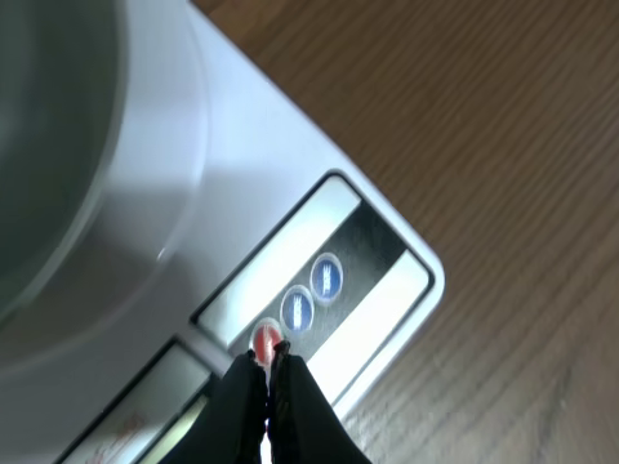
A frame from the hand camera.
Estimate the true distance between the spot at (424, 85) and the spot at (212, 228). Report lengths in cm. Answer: 10.8 centimetres
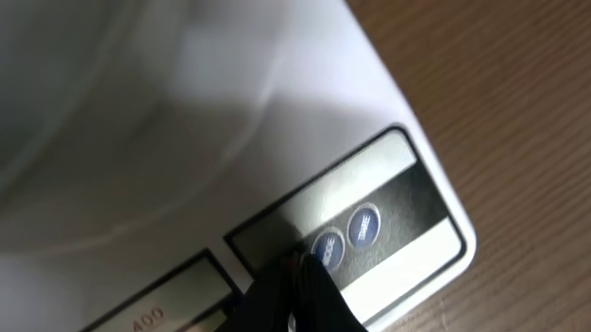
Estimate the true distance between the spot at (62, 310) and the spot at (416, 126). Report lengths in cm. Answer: 12.5 centimetres
